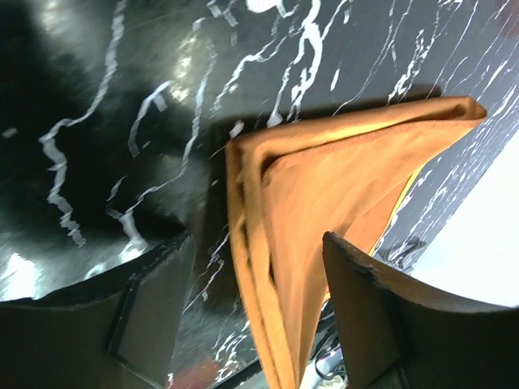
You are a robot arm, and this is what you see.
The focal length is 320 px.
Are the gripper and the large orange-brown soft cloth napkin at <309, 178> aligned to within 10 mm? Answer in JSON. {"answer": false}
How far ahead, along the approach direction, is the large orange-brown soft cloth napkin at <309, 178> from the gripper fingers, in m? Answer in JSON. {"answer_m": 0.041}
